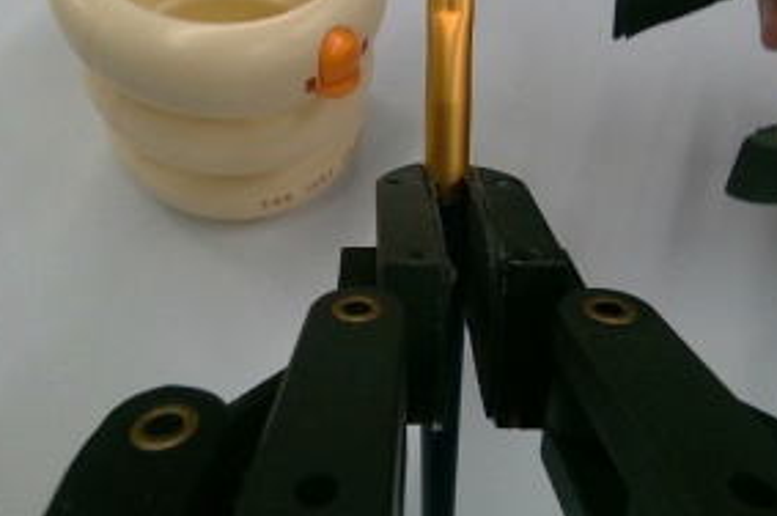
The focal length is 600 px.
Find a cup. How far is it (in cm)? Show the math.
Location: (218, 45)
Edge pixels: (75, 50), (372, 50)
Size in pixels = 372 - 75 = 297 px
Actual size ≈ 8.3 cm
Distance from the camera = focal length × actual size / size in pixels = 600 × 8.3 / 297 = 16.8 cm
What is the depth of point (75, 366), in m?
0.203
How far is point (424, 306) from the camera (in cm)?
7.1
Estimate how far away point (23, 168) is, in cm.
23.6
